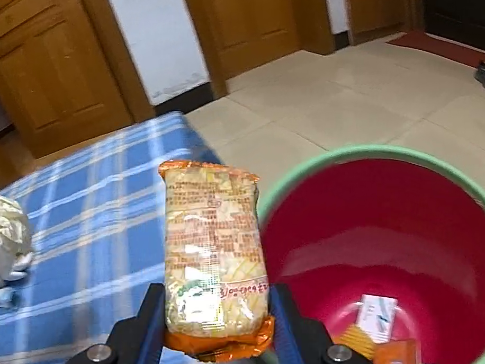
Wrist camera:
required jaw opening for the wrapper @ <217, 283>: 37 millimetres
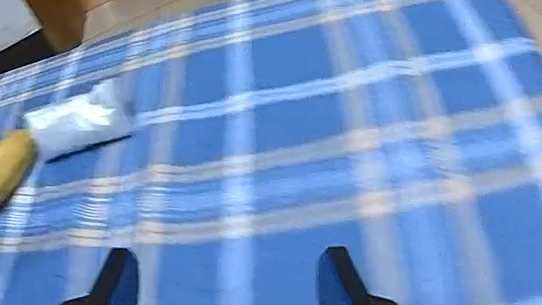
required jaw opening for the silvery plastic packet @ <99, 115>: 33 millimetres
